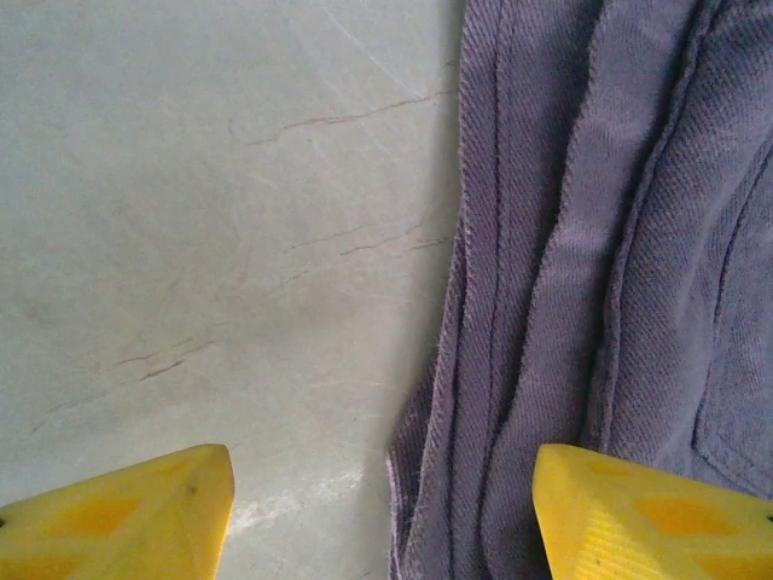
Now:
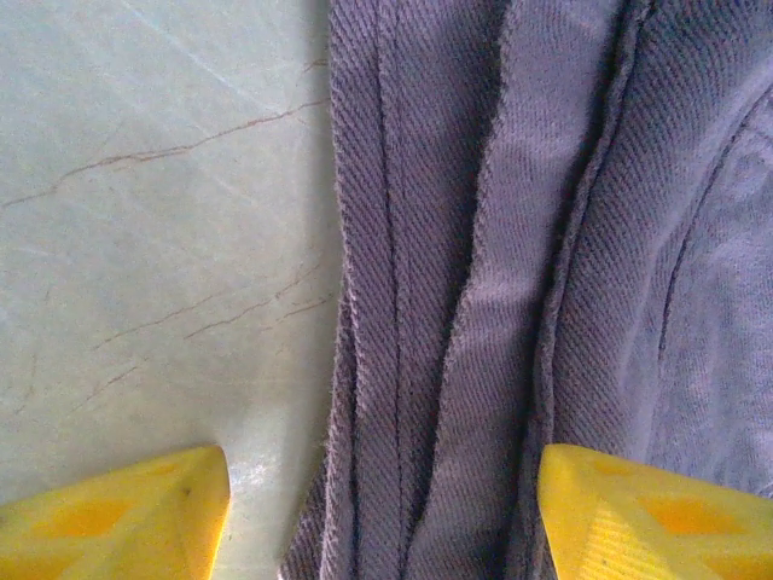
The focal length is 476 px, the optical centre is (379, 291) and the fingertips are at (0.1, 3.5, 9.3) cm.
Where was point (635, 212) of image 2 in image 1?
[693, 180]
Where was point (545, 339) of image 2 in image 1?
[614, 280]
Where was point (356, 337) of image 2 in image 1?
[468, 262]
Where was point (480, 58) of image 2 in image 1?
[571, 62]
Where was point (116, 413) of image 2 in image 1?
[292, 303]
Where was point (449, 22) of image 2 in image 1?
[550, 35]
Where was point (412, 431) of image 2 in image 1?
[502, 348]
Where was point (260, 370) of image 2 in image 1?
[390, 287]
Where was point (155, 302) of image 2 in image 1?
[326, 225]
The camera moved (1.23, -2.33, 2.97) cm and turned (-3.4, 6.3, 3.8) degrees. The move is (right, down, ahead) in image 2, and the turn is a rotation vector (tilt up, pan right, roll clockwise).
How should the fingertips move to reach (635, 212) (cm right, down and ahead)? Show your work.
Match in image 1: (693, 180)
Lens distortion: small
Without the rotation = (693, 180) rotated by (3.4, -6.3, -3.8) degrees = (619, 140)
Shift in y = 140 - 212 = -72 px
Pixels from centre = 140 - 291 = -151 px
Depth = (focal length · move down - pixels from centre · move ahead) / shift = (476 · (-2.33) - (-151) · 2.97) / (-72) = (-1109.08 - (-448.47)) / (-72) = -660.61 / (-72) = 9.2 cm
Right of the camera = (x - centre x) · depth / focal length = (635 - 379) · 9.2 / 476 = 4.9 cm
Down from the camera = (y - centre y) · depth / focal length = (212 - 291) · 9.2 / 476 = -1.5 cm
From the fingertips = (right, down, depth) - fingertips = (4.9, -1.5, 9.2) - (0.1, 3.5, 9.3) = (4.8, -5.0, -0.1) cm
Is that point where the fingertips would close? no
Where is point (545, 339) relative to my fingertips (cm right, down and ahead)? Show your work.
Match in image 1: (614, 280)
Lens distortion: small
Without the rotation = (614, 280) rotated by (3.4, -6.3, -3.8) degrees = (551, 240)
Shift in y = 240 - 339 = -99 px
Pixels from centre = 240 - 291 = -51 px
Depth = (focal length · move down - pixels from centre · move ahead) / shift = (476 · (-2.33) - (-51) · 2.97) / (-99) = (-1109.08 - (-151.47)) / (-99) = -957.61 / (-99) = 9.7 cm
Right of the camera = (x - centre x) · depth / focal length = (545 - 379) · 9.7 / 476 = 3.4 cm
Down from the camera = (y - centre y) · depth / focal length = (339 - 291) · 9.7 / 476 = 1.0 cm
From the fingertips = (right, down, depth) - fingertips = (3.4, 1.0, 9.7) - (0.1, 3.5, 9.3) = (3.3, -2.5, 0.4) cm
Is that point where the fingertips would close? no
